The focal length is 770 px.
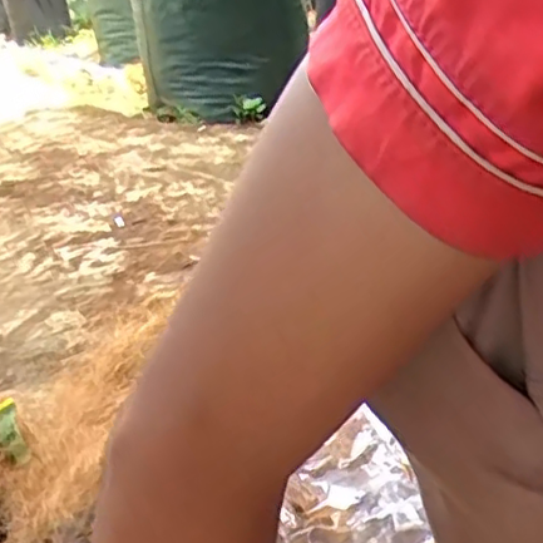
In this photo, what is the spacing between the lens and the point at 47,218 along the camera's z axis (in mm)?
1460

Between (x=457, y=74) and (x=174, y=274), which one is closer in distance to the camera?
(x=457, y=74)

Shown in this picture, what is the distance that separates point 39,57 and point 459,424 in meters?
2.692

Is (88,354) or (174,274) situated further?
(174,274)

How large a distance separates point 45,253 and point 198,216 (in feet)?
0.881

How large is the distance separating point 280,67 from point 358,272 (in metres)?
1.794

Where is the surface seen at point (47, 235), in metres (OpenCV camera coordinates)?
(-0.400, -0.065, 1.410)

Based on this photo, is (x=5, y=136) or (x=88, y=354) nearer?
(x=88, y=354)

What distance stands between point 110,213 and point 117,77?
93.4 centimetres

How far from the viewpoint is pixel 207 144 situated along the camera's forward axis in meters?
1.727

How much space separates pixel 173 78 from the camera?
70.64 inches

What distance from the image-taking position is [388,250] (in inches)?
8.32

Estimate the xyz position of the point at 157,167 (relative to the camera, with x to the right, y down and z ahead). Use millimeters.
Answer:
(-233, -213, 1608)

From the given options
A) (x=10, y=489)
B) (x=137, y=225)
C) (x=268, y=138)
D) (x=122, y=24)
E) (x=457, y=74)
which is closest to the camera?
(x=457, y=74)

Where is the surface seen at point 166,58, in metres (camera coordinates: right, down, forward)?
(-0.232, -0.471, 1.735)

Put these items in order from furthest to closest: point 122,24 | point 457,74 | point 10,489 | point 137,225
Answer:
1. point 122,24
2. point 137,225
3. point 10,489
4. point 457,74

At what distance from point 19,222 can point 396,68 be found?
4.454 feet

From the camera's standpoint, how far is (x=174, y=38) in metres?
1.702

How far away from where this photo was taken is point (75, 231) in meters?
1.417

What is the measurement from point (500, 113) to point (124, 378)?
66.5 cm

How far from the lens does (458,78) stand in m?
0.185

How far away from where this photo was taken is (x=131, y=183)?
1.565 metres

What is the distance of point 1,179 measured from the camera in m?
1.685
